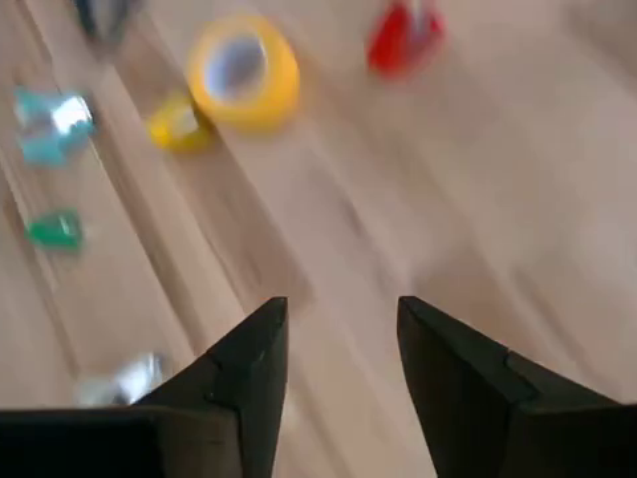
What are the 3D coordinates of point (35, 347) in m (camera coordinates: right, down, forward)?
(-0.209, 0.080, 0.309)

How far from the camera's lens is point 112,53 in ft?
1.019

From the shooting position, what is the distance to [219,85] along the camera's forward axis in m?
0.256

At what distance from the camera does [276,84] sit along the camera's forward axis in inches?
9.35

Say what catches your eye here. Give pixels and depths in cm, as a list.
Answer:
- yellow tape roll [243,69]: 26.4 cm

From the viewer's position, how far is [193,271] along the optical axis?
0.879ft

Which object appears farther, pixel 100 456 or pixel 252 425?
pixel 252 425

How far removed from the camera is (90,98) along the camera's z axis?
1.030 ft

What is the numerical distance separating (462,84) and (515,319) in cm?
12.0

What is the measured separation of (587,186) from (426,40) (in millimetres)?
105

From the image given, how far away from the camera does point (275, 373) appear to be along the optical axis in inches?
3.31

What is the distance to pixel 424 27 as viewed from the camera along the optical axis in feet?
0.705

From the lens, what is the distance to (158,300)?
10.83 inches

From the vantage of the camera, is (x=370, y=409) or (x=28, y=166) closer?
(x=370, y=409)

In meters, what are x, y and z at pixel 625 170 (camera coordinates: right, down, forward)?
(0.136, -0.030, 0.192)

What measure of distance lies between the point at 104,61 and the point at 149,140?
80 mm

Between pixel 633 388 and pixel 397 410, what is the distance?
0.336ft
